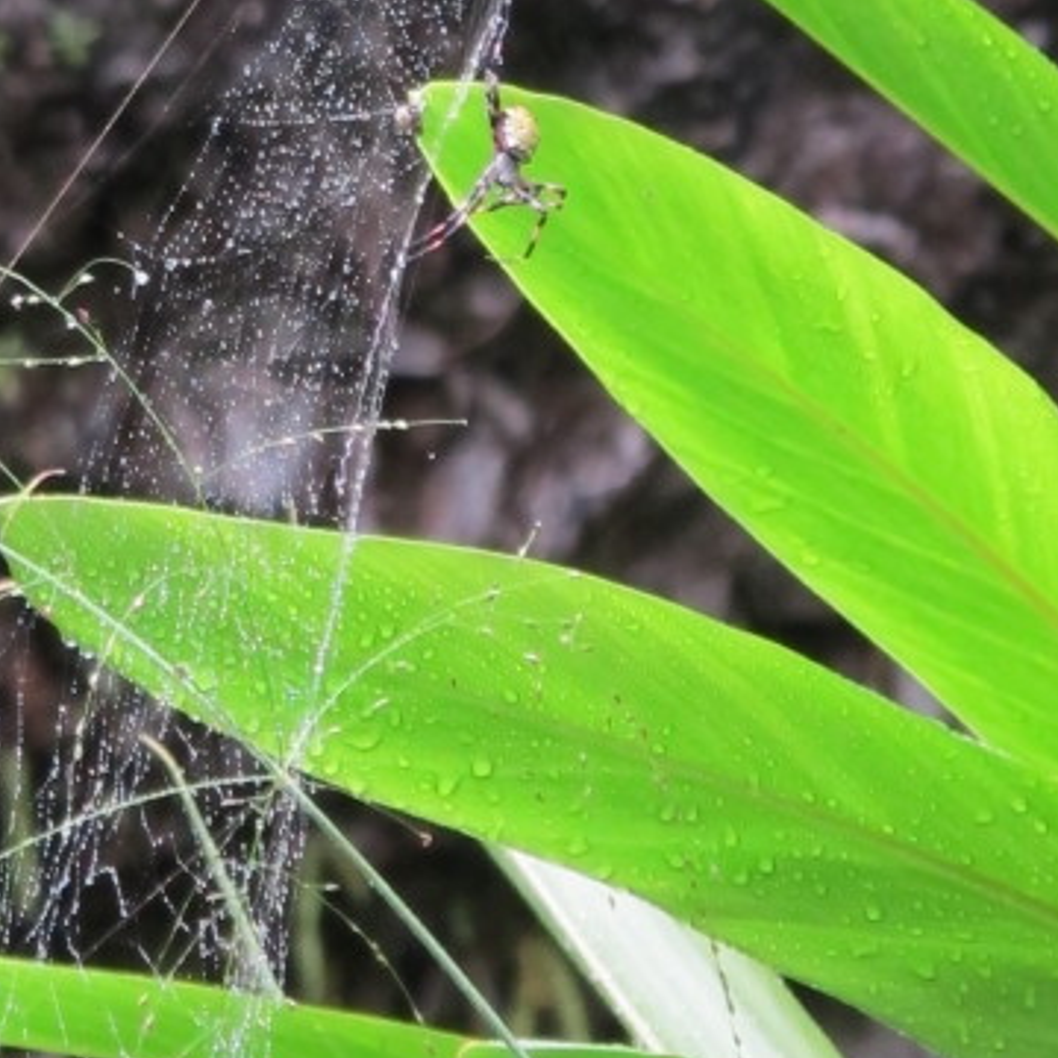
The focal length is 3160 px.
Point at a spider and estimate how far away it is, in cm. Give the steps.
Location: (501, 177)
Endpoints: (427, 254), (530, 113)
Size in pixels = sqrt((530 - 427)^2 + (254 - 113)^2) = 175 px
Physical size: about 3.3 cm
Depth = focal length * physical size / size in pixels = 3160 * 3.3 / 175 = 59.6 cm
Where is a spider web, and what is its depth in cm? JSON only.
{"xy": [295, 295], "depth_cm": 70.1}
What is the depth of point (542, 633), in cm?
56.3
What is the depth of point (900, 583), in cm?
61.3
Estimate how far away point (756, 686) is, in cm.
56.9
